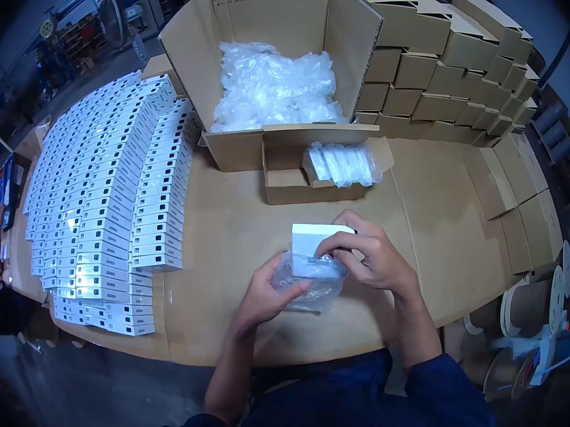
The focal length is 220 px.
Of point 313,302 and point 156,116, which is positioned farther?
point 156,116

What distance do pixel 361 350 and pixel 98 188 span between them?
0.648 meters

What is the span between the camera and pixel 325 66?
1.433 feet

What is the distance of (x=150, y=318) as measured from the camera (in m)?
0.387

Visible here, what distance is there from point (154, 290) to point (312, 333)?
369 mm

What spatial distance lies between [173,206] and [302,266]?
0.307 meters

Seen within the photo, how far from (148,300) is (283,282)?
1.079 feet

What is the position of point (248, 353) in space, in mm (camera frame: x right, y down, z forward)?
(-66, 252, 333)

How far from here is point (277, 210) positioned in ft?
1.601

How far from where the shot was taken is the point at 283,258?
32.0cm

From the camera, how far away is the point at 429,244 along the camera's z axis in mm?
466

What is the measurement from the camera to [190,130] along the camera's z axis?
509mm

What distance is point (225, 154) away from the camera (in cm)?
45.5

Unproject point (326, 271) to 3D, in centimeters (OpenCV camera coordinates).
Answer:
(6.2, 8.8, 31.9)

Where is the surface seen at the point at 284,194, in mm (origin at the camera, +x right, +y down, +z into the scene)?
(0, -43, 490)

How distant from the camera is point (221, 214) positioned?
47.9cm

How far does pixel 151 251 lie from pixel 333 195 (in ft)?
1.330

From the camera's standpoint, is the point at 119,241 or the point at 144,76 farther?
the point at 144,76

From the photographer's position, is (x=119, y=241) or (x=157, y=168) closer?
(x=119, y=241)

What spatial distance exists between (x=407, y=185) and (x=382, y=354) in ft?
1.448

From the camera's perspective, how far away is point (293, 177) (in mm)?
510
